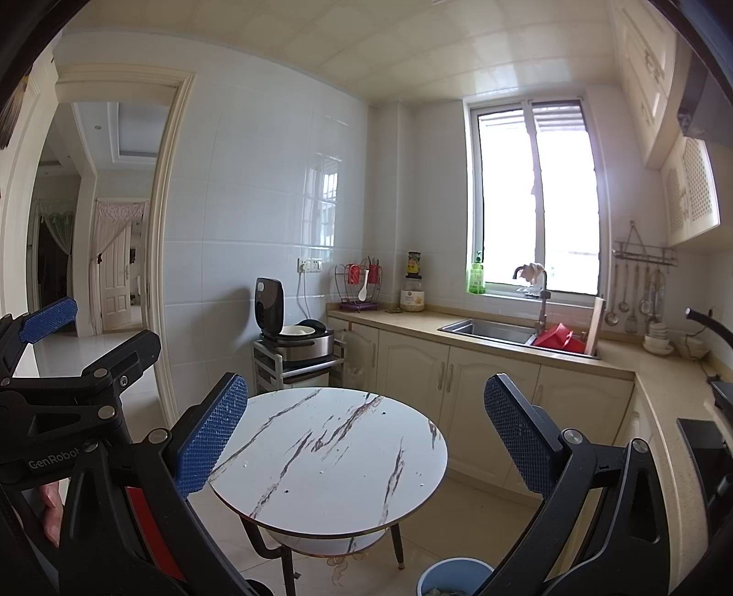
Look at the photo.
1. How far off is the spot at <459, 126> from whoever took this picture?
Approximately 61.8 inches
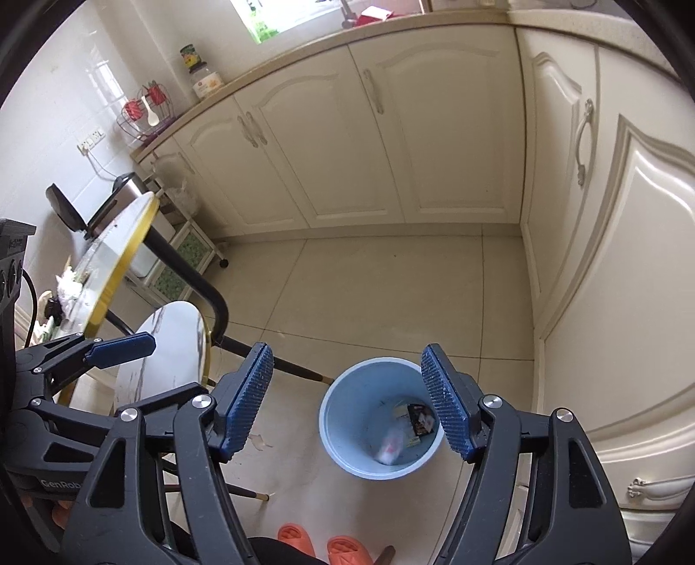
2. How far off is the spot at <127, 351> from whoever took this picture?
Approximately 5.5 inches
